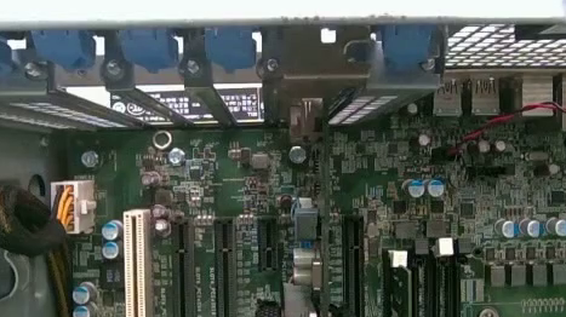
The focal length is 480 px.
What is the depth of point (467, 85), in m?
0.218
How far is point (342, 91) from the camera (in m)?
0.137
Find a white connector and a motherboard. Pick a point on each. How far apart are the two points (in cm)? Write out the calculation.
White connector: at (83, 189), depth: about 21.5 cm
Motherboard: at (479, 249), depth: about 23.4 cm
Gap in the image plane: about 18.9 cm
Depth gap = 23.4 - 21.5 = 1.9 cm
Distance = sqrt(gap in the image plane^2 + depth gap^2) = sqrt(18.9^2 + 1.9^2) = 19.0 cm
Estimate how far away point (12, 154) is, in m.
0.193
